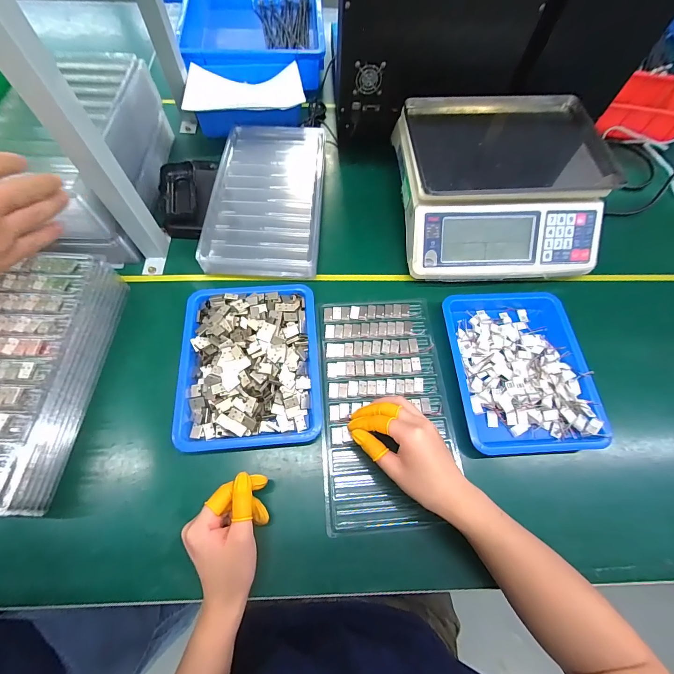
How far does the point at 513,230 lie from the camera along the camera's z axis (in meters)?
0.469

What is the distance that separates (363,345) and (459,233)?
0.680 ft

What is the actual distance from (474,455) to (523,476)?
93 mm

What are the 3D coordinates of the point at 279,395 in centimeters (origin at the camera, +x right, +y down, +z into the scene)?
(-7.2, 7.2, 40.7)

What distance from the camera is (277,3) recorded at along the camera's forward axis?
31.95 inches

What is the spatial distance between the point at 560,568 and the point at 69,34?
1314mm

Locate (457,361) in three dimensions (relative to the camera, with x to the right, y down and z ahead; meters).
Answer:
(0.157, 0.032, 0.430)

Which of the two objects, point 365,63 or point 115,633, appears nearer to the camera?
point 115,633

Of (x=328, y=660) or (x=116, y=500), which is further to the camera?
(x=116, y=500)

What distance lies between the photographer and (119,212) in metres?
0.423

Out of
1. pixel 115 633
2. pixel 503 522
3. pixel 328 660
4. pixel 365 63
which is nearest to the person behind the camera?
pixel 328 660

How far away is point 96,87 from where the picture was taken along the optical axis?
18.13 inches

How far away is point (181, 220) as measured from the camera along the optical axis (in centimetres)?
50.9

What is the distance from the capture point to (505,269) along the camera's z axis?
0.490 m

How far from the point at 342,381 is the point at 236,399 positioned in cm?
13.4

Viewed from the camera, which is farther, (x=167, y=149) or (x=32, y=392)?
(x=167, y=149)

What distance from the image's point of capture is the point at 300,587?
1.119ft

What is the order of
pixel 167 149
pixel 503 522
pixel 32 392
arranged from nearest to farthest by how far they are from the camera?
pixel 503 522 < pixel 32 392 < pixel 167 149

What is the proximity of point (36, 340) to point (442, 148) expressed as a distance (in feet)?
1.967

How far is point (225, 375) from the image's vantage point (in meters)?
0.394

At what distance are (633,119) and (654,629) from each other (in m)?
1.543

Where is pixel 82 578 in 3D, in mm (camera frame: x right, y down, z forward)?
(-274, 260, 353)

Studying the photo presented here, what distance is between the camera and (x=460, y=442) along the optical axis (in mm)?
417
